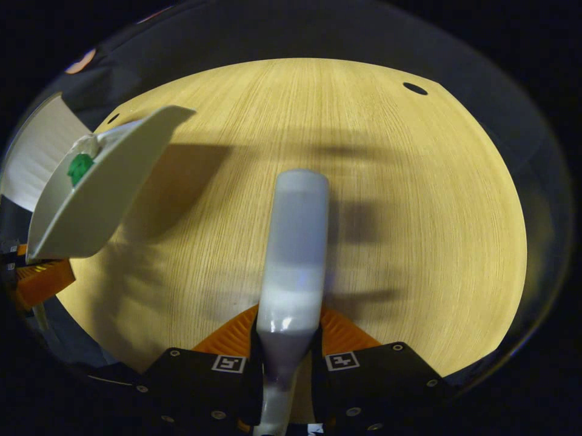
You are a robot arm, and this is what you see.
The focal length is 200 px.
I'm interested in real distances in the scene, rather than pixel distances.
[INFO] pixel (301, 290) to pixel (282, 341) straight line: 4 centimeters.
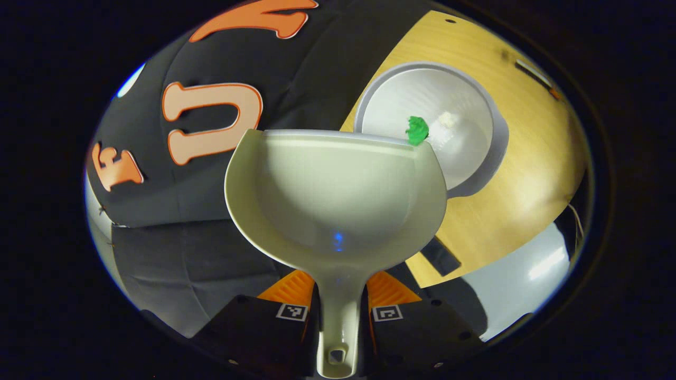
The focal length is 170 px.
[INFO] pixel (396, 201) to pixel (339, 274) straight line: 11 centimeters.
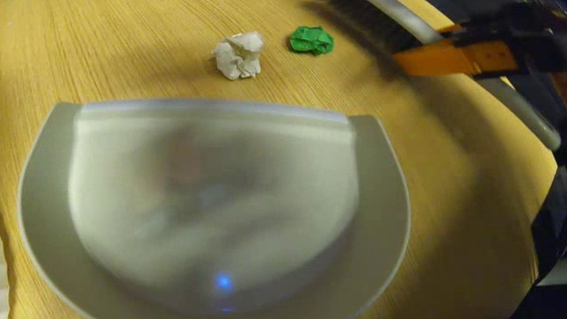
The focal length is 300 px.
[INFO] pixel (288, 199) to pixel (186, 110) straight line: 9 centimeters.
